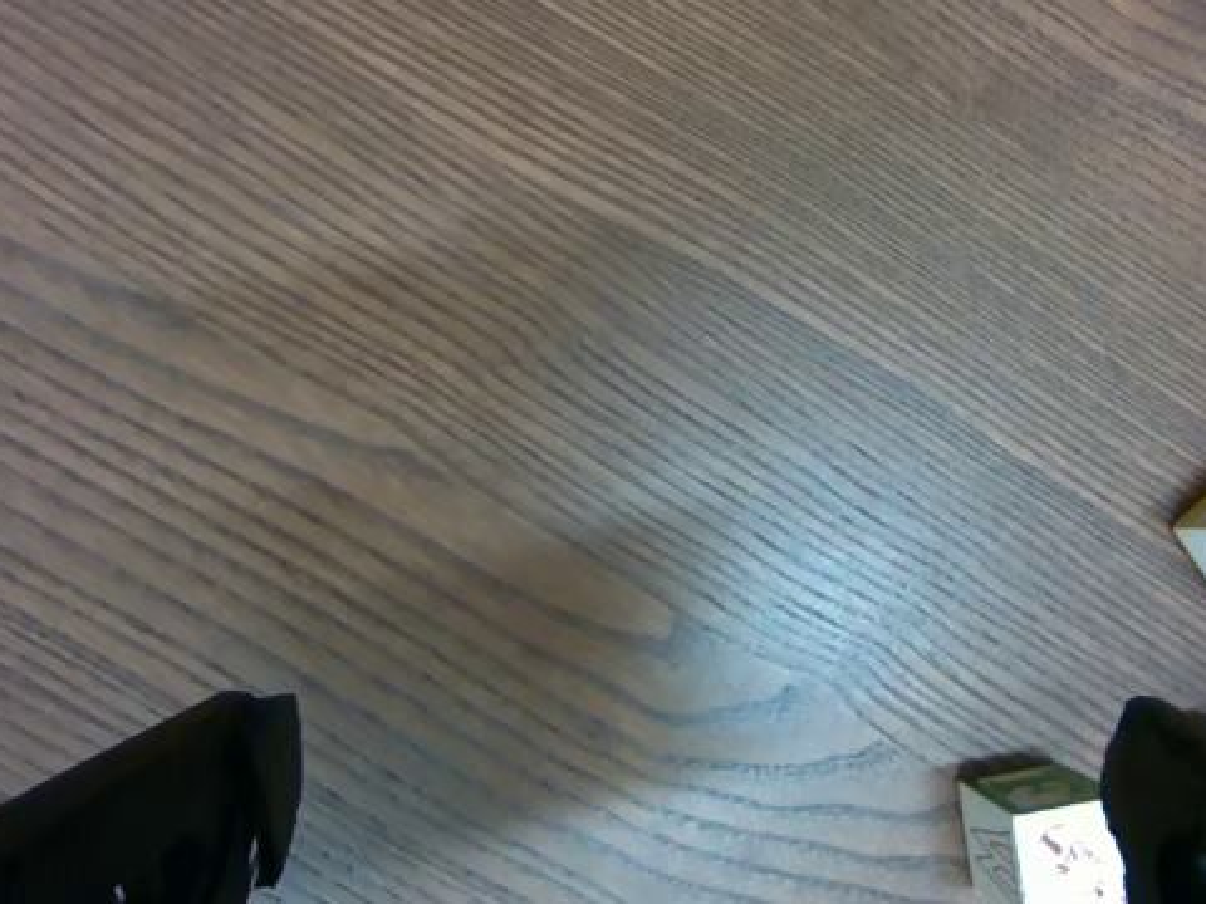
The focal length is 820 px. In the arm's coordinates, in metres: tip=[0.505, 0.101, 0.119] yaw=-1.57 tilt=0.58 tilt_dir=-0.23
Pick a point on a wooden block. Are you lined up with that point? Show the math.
Wooden block: pixel (1046, 855)
Where the gripper would land: (599, 631)
Gap right in the picture ≈ 0.107 m
Gap up in the picture ≈ -0.051 m
Picture right, in the arm's axes = (cos(yaw), sin(yaw)) = (cos(-1.57), sin(-1.57)) = (0.001, -1.000)
Picture up, in the arm's axes = (-sin(yaw), cos(yaw)) = (1.000, 0.001)
Move = gap right × picture right + gap up × picture up = 0.107 × (0.001, -1.000) + (-0.051) × (1.000, 0.001) = (-0.051, -0.107) m
Goal = tip + move = (0.505, 0.101) + (-0.051, -0.107) = (0.454, -0.006) m
Length of the move = √((-0.051)² + (-0.107)²) = 0.119 m
Lined up (within 0.02 m)? 0.119 ≥ 0.02, so no
